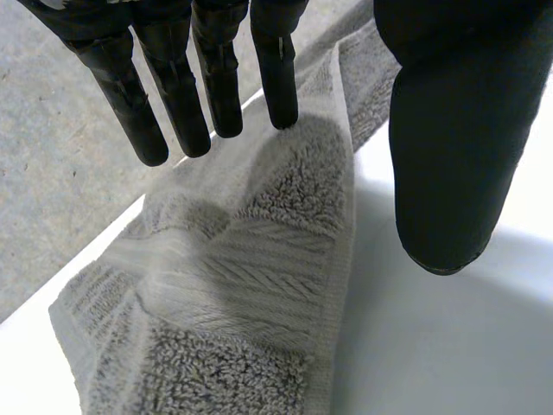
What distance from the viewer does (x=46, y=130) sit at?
0.533 metres

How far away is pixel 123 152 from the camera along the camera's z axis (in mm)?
589

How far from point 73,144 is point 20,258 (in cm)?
20.2

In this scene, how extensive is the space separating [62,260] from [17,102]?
0.849ft

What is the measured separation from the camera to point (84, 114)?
1.815 ft

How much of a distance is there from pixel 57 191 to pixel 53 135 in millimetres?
90

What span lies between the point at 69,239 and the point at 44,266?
0.059 metres

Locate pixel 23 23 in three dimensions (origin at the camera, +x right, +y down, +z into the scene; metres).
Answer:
(-0.376, -0.277, 0.500)

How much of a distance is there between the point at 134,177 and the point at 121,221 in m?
0.085

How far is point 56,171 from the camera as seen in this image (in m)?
0.548

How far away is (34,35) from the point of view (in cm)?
50.8

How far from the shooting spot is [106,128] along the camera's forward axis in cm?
57.1

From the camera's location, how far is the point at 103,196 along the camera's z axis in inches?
23.03

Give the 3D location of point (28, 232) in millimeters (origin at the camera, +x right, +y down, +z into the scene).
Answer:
(-403, 35, 544)

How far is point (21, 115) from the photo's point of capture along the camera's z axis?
515 mm

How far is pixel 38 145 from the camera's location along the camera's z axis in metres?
0.532

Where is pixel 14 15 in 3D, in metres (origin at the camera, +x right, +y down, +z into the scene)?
(-0.385, -0.285, 0.494)

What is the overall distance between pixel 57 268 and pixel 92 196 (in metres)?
0.134
